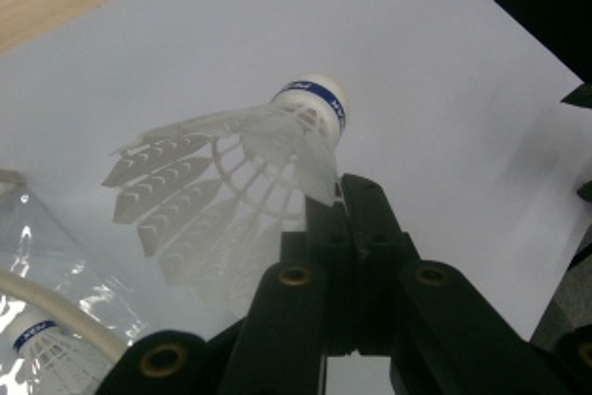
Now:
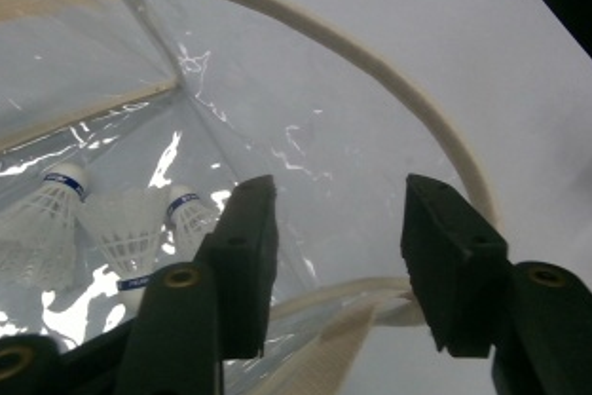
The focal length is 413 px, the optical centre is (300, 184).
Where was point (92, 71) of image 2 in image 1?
out of view
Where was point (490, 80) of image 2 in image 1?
[399, 74]
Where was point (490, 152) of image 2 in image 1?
[406, 161]
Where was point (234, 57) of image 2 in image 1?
[83, 130]
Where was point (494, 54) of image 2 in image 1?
[400, 41]
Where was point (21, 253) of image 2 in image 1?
out of view
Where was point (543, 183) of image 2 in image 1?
[471, 180]
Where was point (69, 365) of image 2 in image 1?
on the gripper
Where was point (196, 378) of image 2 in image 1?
on the gripper
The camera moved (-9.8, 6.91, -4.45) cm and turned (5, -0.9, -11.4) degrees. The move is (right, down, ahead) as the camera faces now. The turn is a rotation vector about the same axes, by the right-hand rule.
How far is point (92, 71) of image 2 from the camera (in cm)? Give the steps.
Match in image 1: out of view, so can't triangulate
Depth ≈ 32.6 cm
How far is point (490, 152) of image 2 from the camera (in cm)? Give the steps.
Match in image 1: (406, 161)
Lens distortion: small
Corrected for the turn = (406, 161) rotated by (-5, 0.9, 11.4) degrees = (412, 219)
Shift in x = 412 - 490 = -78 px
Pixels from centre = 412 - 300 = 112 px
Depth = (focal length * move right - pixels from centre * move ahead) / shift = (413 * (-9.8) - 112 * (-4.45)) / (-78) = (-4047.4 - (-498.4)) / (-78) = -3549 / (-78) = 45.5 cm
